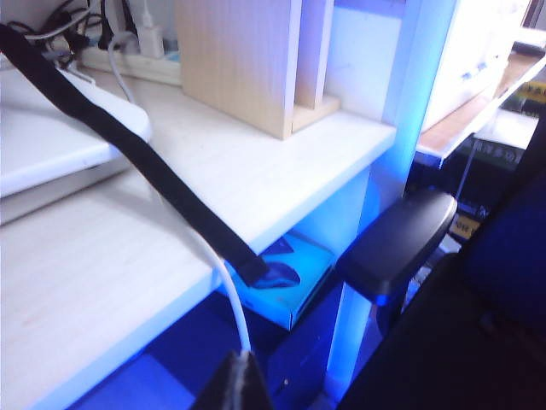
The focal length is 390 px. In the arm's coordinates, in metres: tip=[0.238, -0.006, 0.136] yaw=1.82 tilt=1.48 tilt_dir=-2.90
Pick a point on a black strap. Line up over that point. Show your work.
Black strap: pixel (146, 162)
Going straight down, the gripper lands: below the image
Error right in the image ≈ -0.105 m
Error up in the image ≈ 0.241 m
Image right, in the arm's axes = (cos(yaw), sin(yaw)) = (cos(1.82), sin(1.82)) = (-0.247, 0.969)
Image up, in the arm's axes = (-sin(yaw), cos(yaw)) = (-0.969, -0.247)
Move = error right × image right + error up × image up = -0.105 × (-0.247, 0.969) + 0.241 × (-0.969, -0.247) = (-0.208, -0.161) m
Goal = tip + move = (0.238, -0.006) + (-0.208, -0.161) = (0.030, -0.167) m
Distance to move = √((-0.208)² + (-0.161)²) = 0.263 m
Lined up before the move (within 0.02 m)? 0.263 ≥ 0.02, so no
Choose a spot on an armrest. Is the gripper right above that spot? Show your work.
Armrest: pixel (401, 243)
Going straight down, the gripper lands: below the image
Error right in the image ≈ 0.165 m
Error up in the image ≈ 0.308 m
Image right, in the arm's axes = (cos(yaw), sin(yaw)) = (cos(1.82), sin(1.82)) = (-0.247, 0.969)
Image up, in the arm's axes = (-sin(yaw), cos(yaw)) = (-0.969, -0.247)
Move = error right × image right + error up × image up = 0.165 × (-0.247, 0.969) + 0.308 × (-0.969, -0.247) = (-0.339, 0.084) m
Goal = tip + move = (0.238, -0.006) + (-0.339, 0.084) = (-0.101, 0.078) m
Distance to move = √((-0.339)² + 0.084²) = 0.349 m
Lined up (within 0.02 m)? 0.349 ≥ 0.02, so no
